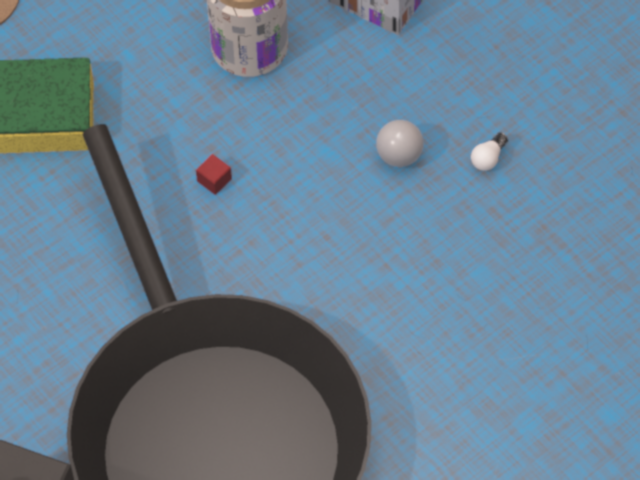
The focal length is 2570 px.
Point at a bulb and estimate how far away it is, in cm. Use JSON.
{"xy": [488, 152], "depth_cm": 216.8}
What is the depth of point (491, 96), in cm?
222.2
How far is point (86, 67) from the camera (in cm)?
219.8
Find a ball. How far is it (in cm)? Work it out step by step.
Pixel: (399, 143)
Edges: (400, 120), (400, 166)
Apparent size = 166 - 120 = 46 px
Physical size ≈ 3.9 cm
Distance = focal length · physical size / apparent size = 2570 · 3.9 / 46 = 217.9 cm
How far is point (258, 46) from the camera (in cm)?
219.0
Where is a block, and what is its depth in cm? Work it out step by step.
Pixel: (213, 174)
Edges: (202, 163), (225, 185)
Apparent size = √((225 - 202)² + (185 - 163)²) = 32 px
Physical size ≈ 2.7 cm
Distance = focal length · physical size / apparent size = 2570 · 2.7 / 32 = 216.8 cm
